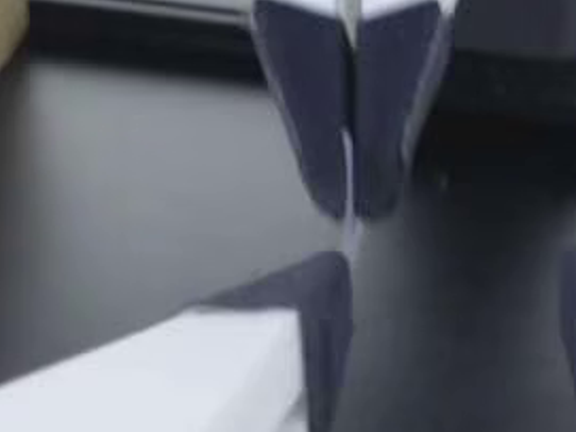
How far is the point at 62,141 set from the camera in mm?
580

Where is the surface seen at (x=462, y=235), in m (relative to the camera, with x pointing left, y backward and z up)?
(-0.069, -0.537, -0.008)

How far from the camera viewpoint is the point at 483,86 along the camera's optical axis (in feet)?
1.915

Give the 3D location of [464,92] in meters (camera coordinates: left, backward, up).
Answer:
(-0.076, -0.583, 0.053)

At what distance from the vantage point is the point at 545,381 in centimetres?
47.0

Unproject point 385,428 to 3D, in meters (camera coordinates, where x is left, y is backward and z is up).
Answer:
(-0.032, -0.452, -0.071)

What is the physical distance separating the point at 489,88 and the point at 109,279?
18.6 cm

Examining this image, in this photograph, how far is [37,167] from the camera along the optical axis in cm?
56.5

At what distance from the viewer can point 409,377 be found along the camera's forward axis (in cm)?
47.0

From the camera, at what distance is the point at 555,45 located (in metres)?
0.600

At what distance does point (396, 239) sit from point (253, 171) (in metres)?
0.070

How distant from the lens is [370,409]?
45.8 centimetres

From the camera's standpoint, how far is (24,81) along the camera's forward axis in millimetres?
616

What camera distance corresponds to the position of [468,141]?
59.0 centimetres

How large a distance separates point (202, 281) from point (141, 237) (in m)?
0.036
